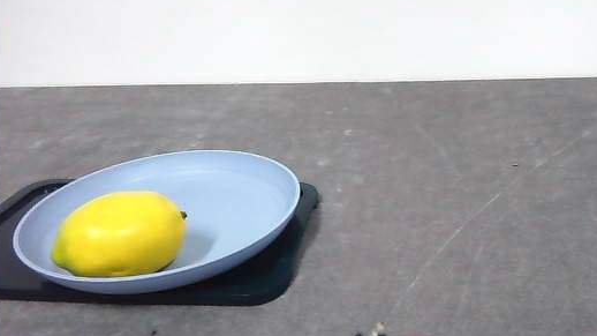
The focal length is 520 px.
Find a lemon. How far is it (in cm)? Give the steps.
Location: (123, 233)
Edges: (118, 192), (118, 276)
Apparent span = 276 - 192 = 84 px
Actual span ≈ 5.4 cm
Depth = focal length * actual span / apparent span = 520 * 5.4 / 84 = 33.4 cm
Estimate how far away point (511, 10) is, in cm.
67.5
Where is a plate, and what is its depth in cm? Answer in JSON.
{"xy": [239, 196], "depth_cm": 43.0}
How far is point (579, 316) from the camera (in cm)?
30.8
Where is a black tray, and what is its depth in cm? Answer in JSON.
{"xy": [262, 277], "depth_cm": 34.3}
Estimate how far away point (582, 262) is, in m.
0.354
